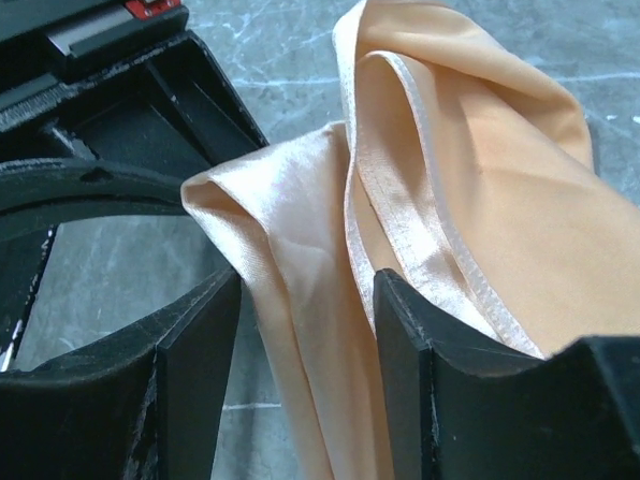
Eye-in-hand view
- the cloth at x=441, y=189 distance from fingertips: 0.060 meters
